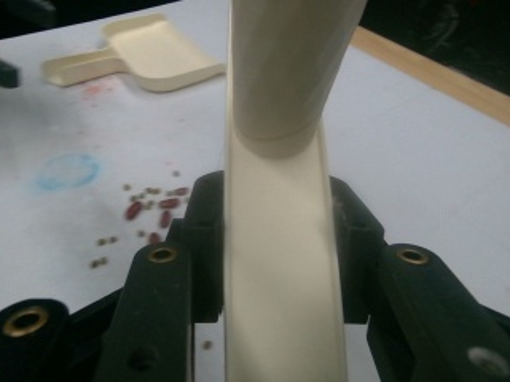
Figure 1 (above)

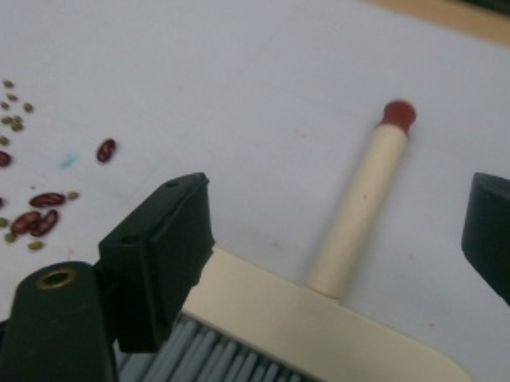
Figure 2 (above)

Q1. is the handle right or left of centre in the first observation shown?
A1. Left

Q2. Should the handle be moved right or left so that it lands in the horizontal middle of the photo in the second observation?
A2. Left

